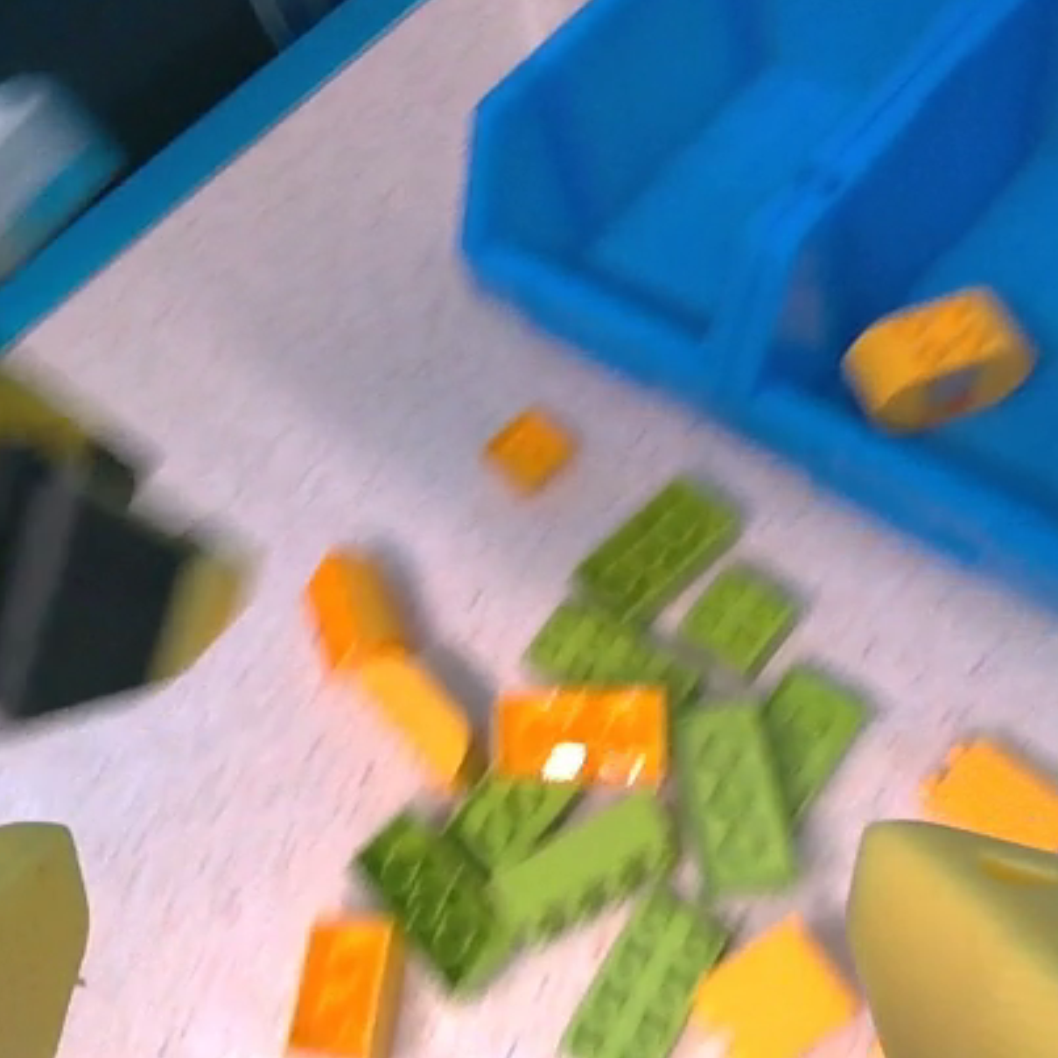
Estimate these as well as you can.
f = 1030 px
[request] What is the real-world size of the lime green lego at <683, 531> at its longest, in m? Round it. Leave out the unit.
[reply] 0.07
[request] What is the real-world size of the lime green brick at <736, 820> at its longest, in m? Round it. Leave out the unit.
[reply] 0.06
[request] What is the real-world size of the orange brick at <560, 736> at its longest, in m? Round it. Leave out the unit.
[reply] 0.06
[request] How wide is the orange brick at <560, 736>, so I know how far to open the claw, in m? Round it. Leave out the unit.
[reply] 0.03
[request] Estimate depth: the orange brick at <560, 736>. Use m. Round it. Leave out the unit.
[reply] 0.37
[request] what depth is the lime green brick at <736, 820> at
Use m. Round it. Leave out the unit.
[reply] 0.35
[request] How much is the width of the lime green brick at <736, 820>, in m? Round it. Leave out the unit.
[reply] 0.03
